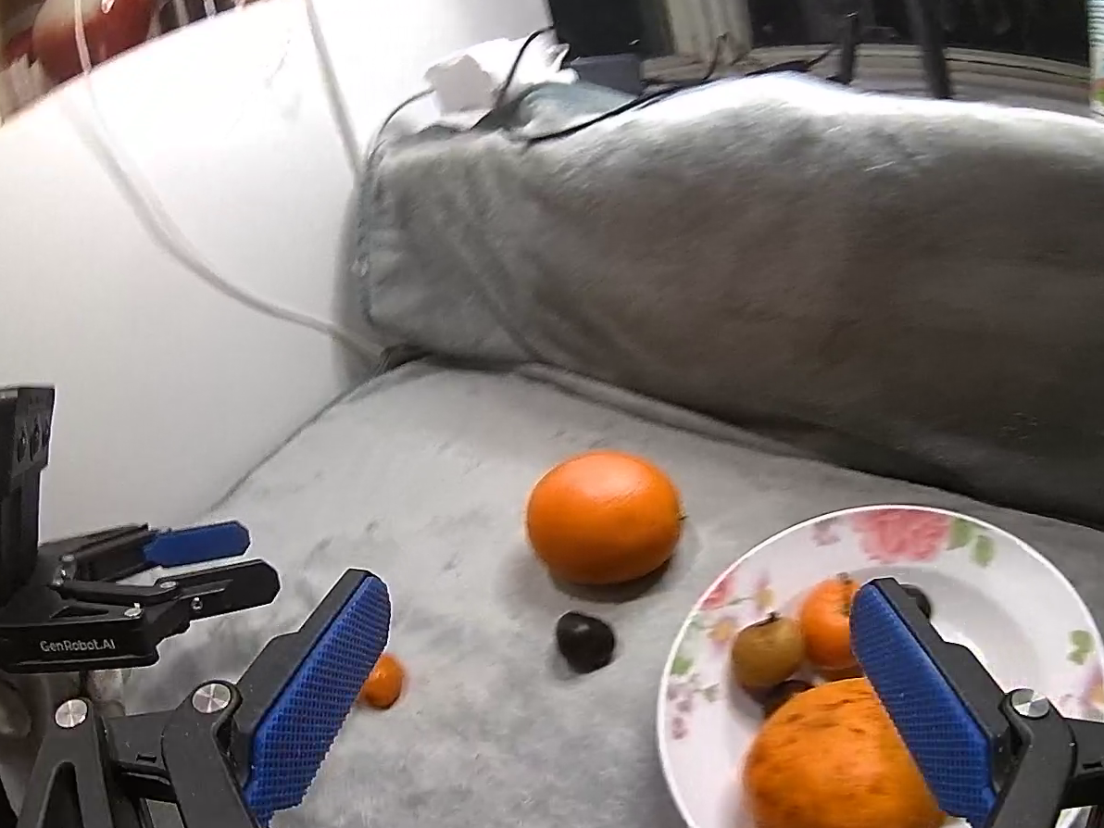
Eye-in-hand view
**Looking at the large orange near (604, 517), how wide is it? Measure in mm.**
74 mm.

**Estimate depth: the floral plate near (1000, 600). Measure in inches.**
7.7 in.

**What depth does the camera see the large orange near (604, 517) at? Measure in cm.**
25.2 cm.

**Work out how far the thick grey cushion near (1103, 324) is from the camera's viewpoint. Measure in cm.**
18.1 cm.

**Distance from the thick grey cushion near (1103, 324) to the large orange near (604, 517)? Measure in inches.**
9.8 in.

